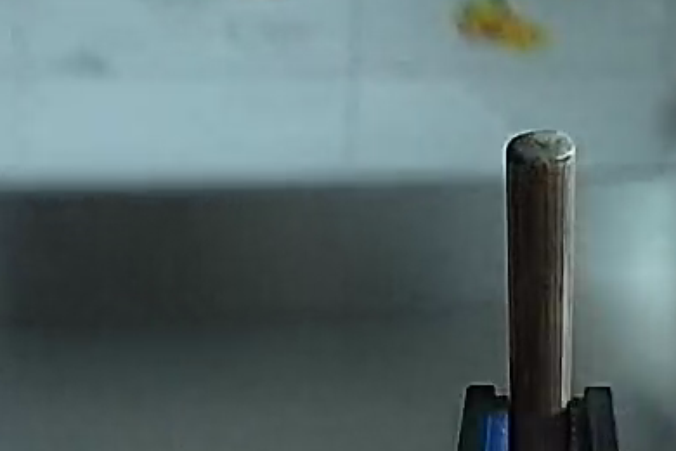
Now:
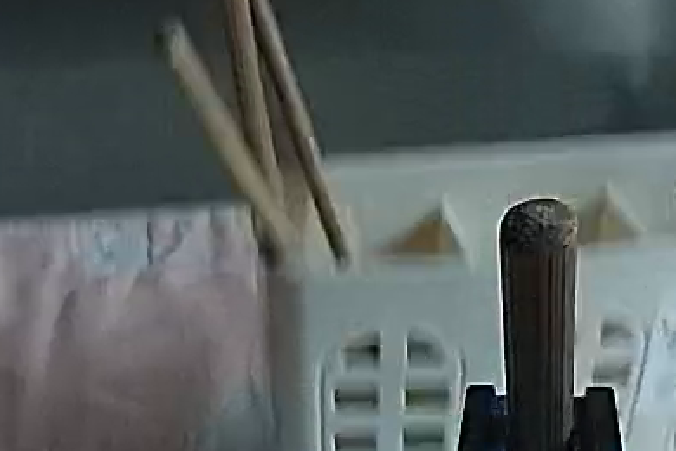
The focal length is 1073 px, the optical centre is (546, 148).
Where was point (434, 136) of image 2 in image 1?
out of view
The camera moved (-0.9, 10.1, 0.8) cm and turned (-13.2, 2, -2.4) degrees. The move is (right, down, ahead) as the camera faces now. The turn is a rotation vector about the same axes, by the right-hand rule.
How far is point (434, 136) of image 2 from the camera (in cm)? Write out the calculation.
Same point in image 1: out of view, so can't triangulate
Estimated depth ≈ 71.5 cm
